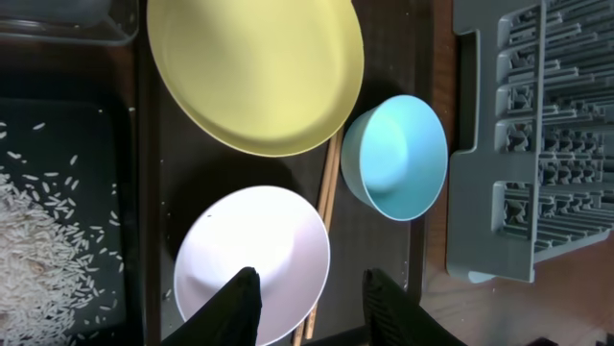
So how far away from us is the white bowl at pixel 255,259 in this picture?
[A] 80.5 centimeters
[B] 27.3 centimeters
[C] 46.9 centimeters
B
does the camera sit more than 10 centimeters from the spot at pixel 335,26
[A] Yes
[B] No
A
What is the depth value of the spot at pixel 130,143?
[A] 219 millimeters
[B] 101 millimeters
A
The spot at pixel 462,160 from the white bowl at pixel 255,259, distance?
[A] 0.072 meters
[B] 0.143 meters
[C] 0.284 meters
C
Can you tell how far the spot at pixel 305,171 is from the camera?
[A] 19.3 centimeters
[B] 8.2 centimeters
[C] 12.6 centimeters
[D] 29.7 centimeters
D
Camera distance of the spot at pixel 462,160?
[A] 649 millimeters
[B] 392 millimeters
B
